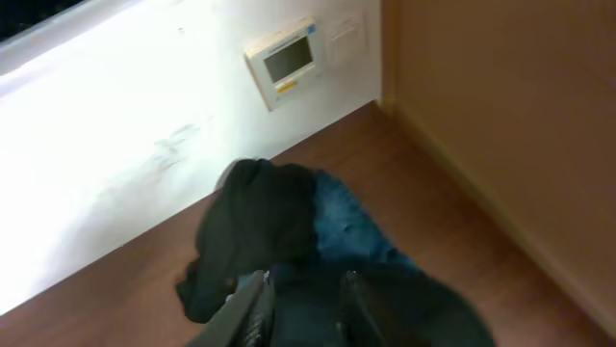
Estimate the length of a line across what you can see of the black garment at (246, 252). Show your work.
Actual span ≈ 31.3 cm
Edges: (206, 322), (298, 166)
Span in pixels = √((298 - 206)² + (322 - 166)²) = 181 px
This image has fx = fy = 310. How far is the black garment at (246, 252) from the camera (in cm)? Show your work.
Depth = focal length × actual span / span in pixels = 310 × 31.3 / 181 = 53.6 cm
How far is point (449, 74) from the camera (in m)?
0.482
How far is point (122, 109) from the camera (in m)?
0.444
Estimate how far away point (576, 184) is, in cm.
37.7
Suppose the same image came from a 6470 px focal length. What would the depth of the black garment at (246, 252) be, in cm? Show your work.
Depth = focal length × actual span / span in pixels = 6470 × 31.3 / 181 = 1118.8 cm
